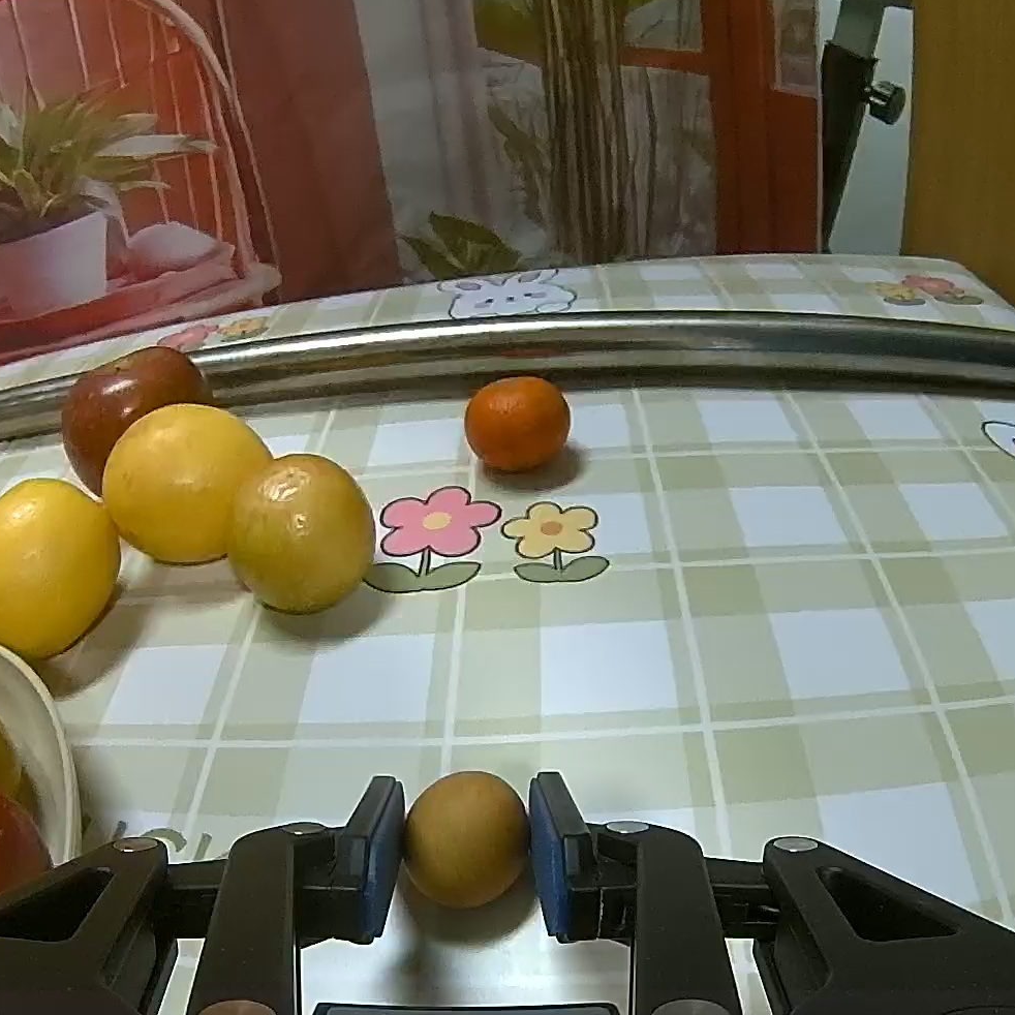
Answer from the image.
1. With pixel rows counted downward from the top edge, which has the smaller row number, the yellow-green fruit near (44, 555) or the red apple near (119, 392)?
the red apple
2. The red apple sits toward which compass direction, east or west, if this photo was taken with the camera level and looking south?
east
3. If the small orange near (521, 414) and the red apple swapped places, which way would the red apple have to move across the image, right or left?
right
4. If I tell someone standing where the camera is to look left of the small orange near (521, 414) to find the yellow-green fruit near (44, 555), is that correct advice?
yes
